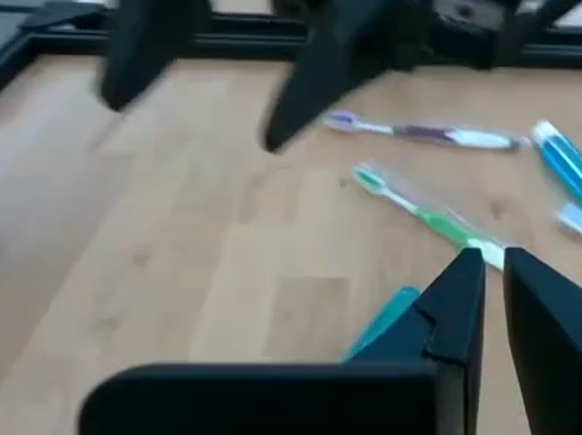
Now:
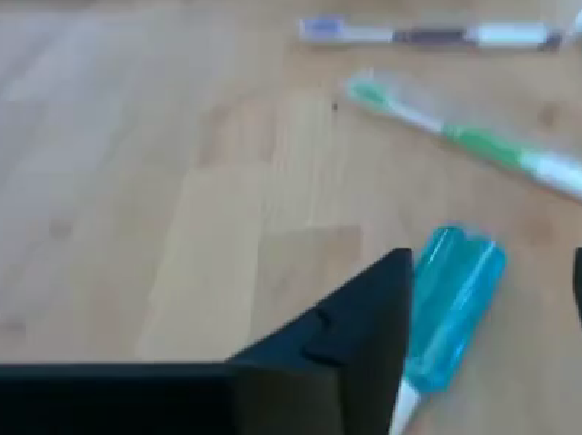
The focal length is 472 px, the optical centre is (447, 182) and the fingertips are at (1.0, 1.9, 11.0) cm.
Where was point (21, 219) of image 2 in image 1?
[112, 248]
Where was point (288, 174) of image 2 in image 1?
[302, 235]
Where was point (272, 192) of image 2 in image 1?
[289, 247]
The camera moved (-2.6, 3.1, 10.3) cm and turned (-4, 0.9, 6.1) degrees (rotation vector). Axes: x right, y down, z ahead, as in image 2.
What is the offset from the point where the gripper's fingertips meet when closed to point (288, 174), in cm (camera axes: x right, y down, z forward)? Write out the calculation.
Same point in image 1: (302, 235)
Lens distortion: small
With the camera's turn undone = (302, 235) rotated by (4, -0.9, -6.1) degrees = (300, 218)
Disparity in y = 218 - 174 = 44 px
Pixels from centre = 218 - 182 = 36 px
Depth = (focal length · move down - pixels from centre · move ahead) / disparity = (472 · 3.1 - 36 · 10.3) / 44 = (1463.2 - 370.8) / 44 = 1092.4 / 44 = 24.8 cm
Right of the camera = (x - centre x) · depth / focal length = (288 - 447) · 24.8 / 472 = -8.4 cm
Down from the camera = (y - centre y) · depth / focal length = (174 - 182) · 24.8 / 472 = -0.4 cm
Offset = (right, down, depth) - fingertips = (-8.4, -0.4, 24.8) - (1.0, 1.9, 11.0) = (-9.4, -2.3, 13.8) cm
Would closing now pinch that exact spot? no
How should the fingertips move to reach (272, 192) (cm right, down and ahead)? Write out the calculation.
Same point in image 1: (289, 247)
Lens distortion: small
With the camera's turn undone = (289, 247) rotated by (4, -0.9, -6.1) degrees = (288, 231)
Disparity in y = 231 - 192 = 39 px
Pixels from centre = 231 - 182 = 49 px
Depth = (focal length · move down - pixels from centre · move ahead) / disparity = (472 · 3.1 - 49 · 10.3) / 39 = (1463.2 - 504.7) / 39 = 958.5 / 39 = 24.6 cm
Right of the camera = (x - centre x) · depth / focal length = (272 - 447) · 24.6 / 472 = -9.1 cm
Down from the camera = (y - centre y) · depth / focal length = (192 - 182) · 24.6 / 472 = 0.5 cm
Offset = (right, down, depth) - fingertips = (-9.1, 0.5, 24.6) - (1.0, 1.9, 11.0) = (-10.1, -1.4, 13.6) cm
Would closing now pinch that exact spot? no
